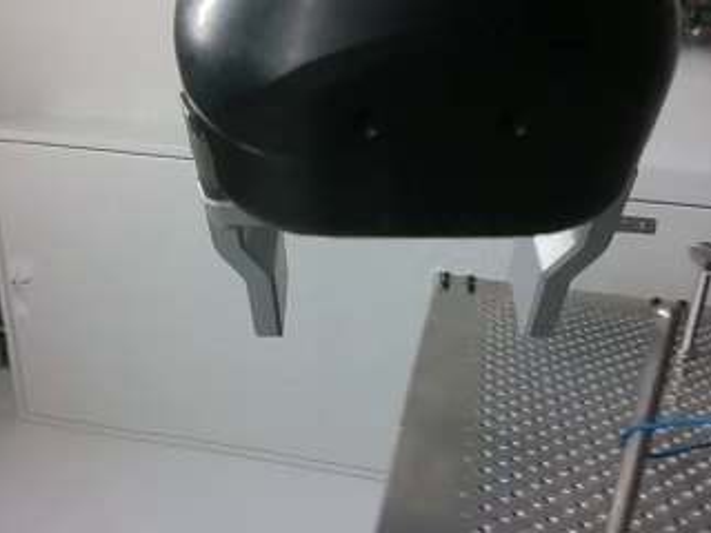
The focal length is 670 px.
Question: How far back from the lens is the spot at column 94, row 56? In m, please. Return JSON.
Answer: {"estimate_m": 1.59}

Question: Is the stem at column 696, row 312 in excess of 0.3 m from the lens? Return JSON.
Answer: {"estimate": true}

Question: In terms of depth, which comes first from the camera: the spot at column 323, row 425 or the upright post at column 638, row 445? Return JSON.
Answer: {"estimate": "upright post at column 638, row 445"}

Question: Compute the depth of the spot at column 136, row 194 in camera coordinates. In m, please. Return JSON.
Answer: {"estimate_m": 1.39}

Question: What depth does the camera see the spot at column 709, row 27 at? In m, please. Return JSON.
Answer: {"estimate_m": 1.26}

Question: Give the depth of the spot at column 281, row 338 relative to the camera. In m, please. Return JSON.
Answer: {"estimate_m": 1.44}

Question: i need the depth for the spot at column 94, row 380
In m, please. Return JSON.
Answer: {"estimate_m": 1.56}

